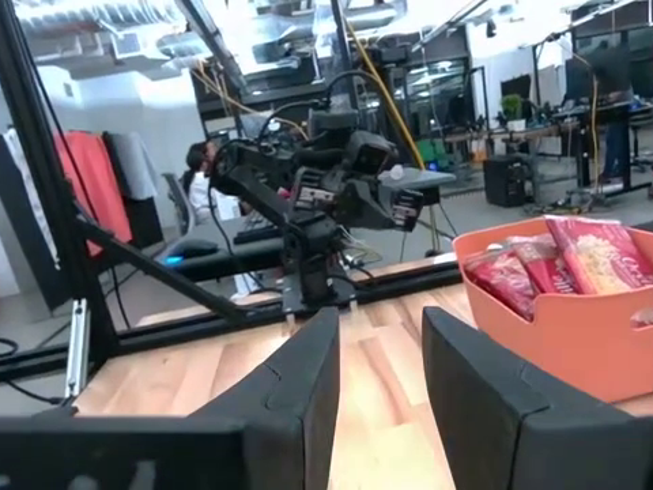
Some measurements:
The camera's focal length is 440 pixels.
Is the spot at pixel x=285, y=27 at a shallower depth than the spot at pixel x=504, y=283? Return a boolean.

False

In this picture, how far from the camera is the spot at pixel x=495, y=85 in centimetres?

About 506 centimeters

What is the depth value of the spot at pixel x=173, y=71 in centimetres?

About 442 centimeters

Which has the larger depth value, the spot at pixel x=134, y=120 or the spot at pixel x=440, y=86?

The spot at pixel x=440, y=86

